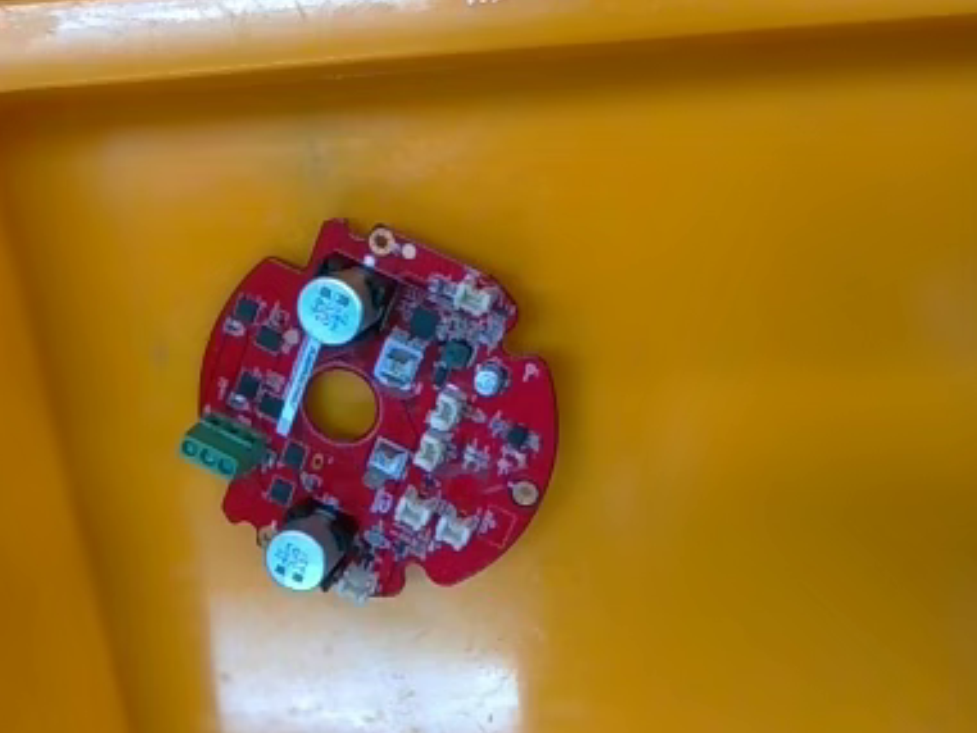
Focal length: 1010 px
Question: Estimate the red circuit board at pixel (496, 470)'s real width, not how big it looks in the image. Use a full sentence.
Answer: To fit around the red circuit board at pixel (496, 470), the fingers should spread 9.0 cm.

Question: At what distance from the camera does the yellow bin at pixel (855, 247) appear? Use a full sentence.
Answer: The camera depth at the yellow bin at pixel (855, 247) is 24.0 cm.

